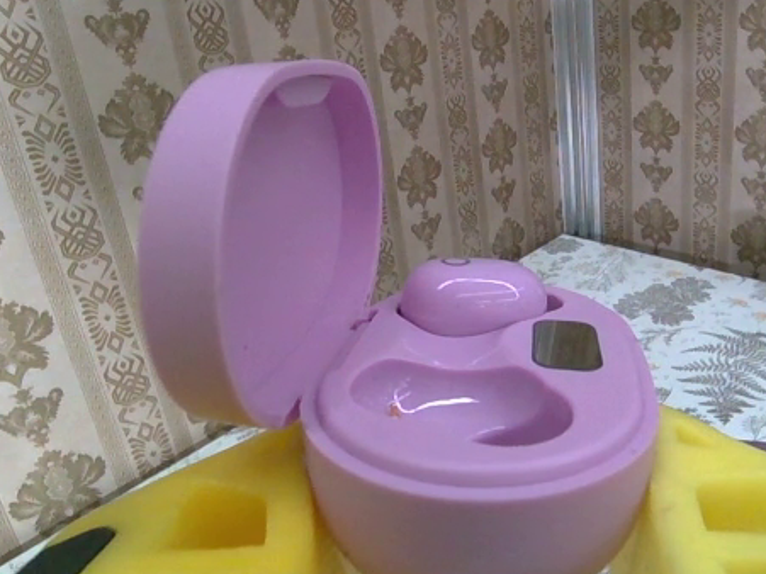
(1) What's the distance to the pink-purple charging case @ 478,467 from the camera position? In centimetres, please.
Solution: around 5.7 centimetres
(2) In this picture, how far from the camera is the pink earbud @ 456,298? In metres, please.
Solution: around 0.090 metres
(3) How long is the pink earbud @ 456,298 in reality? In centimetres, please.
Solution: around 2.0 centimetres
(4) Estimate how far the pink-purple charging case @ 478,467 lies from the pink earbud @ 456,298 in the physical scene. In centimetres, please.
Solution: around 3.4 centimetres
